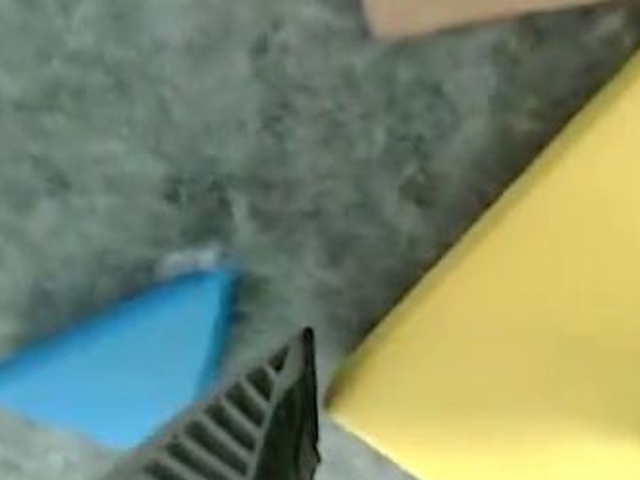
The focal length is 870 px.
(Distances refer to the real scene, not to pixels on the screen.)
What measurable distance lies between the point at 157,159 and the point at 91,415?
4.1 centimetres

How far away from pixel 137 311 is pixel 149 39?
0.125 feet

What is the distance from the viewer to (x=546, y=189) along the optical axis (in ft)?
0.344

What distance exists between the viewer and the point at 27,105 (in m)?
0.125

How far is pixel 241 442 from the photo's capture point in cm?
10.5

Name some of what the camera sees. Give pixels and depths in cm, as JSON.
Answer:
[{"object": "smooth yellow triangle", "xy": [565, 365], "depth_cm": 11.3}]

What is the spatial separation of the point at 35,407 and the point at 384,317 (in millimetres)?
55

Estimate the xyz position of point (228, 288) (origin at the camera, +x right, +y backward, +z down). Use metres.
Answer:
(-0.013, -0.125, 0.007)

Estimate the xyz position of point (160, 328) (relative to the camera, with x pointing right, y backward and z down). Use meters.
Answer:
(-0.022, -0.127, 0.013)

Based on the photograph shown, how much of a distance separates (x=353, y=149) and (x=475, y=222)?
0.063ft

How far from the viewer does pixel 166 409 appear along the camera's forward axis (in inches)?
5.19

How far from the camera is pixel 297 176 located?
0.394 feet

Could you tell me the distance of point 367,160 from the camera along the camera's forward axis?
0.117 meters

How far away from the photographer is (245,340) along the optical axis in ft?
0.438

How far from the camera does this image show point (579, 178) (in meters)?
0.103

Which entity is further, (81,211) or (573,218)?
(81,211)
